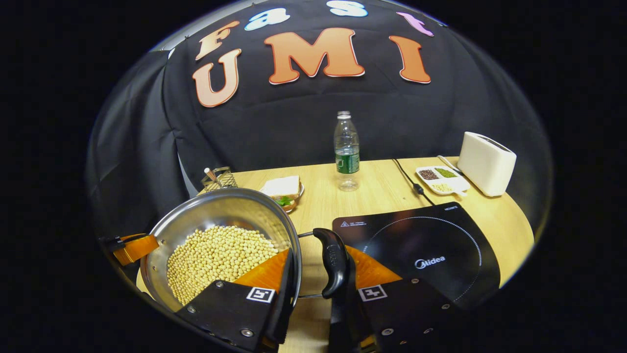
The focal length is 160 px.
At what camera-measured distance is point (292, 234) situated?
15.0 centimetres

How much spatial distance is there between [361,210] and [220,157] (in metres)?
0.712

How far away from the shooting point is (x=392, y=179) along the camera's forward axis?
43.4 centimetres

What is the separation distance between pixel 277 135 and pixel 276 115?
92 mm

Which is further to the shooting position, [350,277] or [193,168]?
[193,168]

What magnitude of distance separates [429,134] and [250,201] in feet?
2.296

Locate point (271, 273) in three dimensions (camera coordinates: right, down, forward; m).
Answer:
(-0.032, 0.077, 0.092)

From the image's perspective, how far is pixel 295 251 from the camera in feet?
0.426

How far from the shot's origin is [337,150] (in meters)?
0.376

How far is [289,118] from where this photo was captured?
1.828 ft

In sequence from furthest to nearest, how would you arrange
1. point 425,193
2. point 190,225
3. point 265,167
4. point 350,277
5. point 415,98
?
point 265,167 → point 415,98 → point 425,193 → point 190,225 → point 350,277

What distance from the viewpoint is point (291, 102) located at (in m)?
0.518

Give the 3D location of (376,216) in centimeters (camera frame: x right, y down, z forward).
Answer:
(10.8, 7.2, 25.0)

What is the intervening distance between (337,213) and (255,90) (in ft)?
1.931

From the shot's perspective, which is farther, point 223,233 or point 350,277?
point 223,233

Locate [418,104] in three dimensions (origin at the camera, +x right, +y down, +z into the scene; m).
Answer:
(0.410, -0.341, 0.447)

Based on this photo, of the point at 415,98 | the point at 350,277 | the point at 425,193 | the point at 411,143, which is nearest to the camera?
the point at 350,277

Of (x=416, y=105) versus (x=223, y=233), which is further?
(x=416, y=105)

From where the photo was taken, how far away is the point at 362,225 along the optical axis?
241 millimetres

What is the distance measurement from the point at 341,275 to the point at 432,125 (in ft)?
2.309

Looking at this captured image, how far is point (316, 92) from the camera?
1.607ft

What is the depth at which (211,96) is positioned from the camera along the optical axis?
50.3 cm

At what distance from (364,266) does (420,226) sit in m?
0.180
